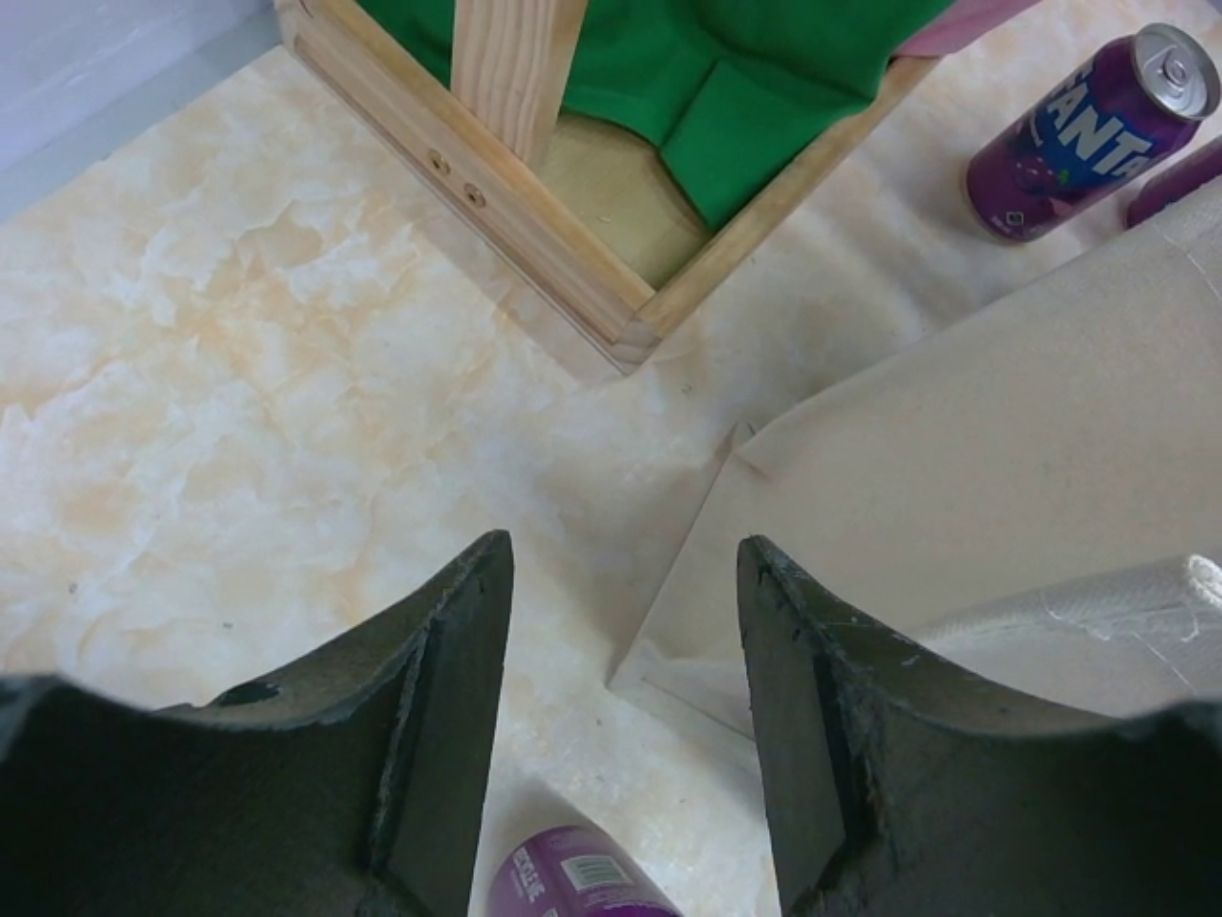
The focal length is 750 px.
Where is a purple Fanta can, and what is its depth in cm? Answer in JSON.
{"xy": [1135, 104], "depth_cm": 35.4}
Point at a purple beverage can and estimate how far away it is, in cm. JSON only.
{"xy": [1165, 182], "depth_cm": 46.0}
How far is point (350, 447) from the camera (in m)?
0.328
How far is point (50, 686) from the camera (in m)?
0.037
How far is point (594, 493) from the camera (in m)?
0.353
